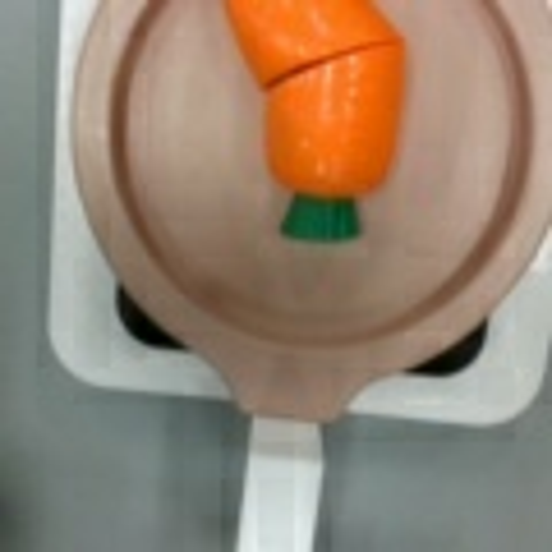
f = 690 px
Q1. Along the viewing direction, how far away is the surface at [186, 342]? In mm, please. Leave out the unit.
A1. 194

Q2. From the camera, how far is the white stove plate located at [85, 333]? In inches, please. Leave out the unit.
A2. 8.4

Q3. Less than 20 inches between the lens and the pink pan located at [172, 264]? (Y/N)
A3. Y

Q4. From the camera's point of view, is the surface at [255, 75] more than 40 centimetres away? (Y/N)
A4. N

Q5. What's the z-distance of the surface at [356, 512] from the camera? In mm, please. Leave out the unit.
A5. 263

